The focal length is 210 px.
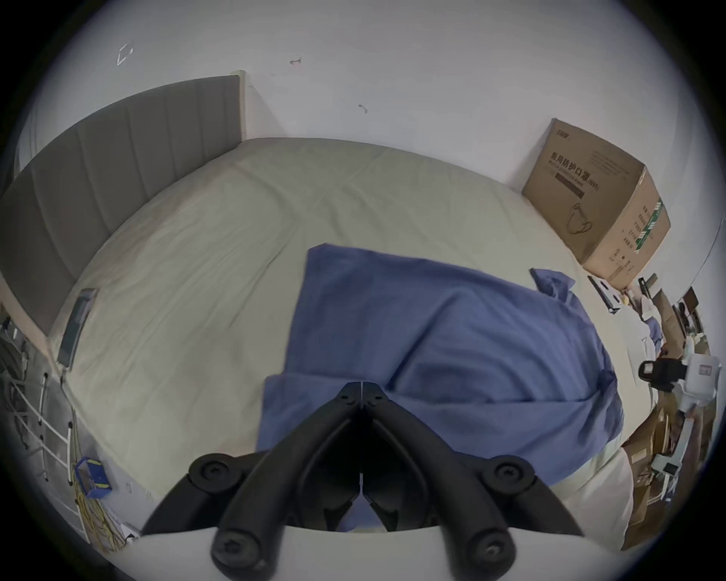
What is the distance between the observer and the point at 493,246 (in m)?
0.416

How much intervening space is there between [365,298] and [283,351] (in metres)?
0.117

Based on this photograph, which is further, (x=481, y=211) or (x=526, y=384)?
(x=481, y=211)

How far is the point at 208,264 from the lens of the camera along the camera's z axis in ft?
0.883

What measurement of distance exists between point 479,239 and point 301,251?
370 millimetres

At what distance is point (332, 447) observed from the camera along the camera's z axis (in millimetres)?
67

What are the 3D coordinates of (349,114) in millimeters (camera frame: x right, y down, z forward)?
(-64, -795, 752)

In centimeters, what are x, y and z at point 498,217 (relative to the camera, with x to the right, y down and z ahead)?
(40.0, -21.9, 53.4)

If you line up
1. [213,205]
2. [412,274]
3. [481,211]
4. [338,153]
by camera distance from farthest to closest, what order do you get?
1. [338,153]
2. [481,211]
3. [213,205]
4. [412,274]

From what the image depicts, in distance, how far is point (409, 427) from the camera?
0.217 ft

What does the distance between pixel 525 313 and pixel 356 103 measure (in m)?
1.011

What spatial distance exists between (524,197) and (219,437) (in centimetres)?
134.1

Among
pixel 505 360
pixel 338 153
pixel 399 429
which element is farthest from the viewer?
pixel 338 153

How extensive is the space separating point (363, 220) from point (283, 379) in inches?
11.98

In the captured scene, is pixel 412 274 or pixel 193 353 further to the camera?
pixel 412 274

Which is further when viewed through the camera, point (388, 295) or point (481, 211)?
point (481, 211)

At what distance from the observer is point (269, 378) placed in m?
0.190

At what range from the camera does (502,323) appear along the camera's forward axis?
263 millimetres

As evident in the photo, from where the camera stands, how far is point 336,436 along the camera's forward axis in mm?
70

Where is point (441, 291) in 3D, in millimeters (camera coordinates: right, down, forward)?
(108, 0, 285)

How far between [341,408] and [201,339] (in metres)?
0.214

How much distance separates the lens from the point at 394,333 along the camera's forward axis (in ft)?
0.787

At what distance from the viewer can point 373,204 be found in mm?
435
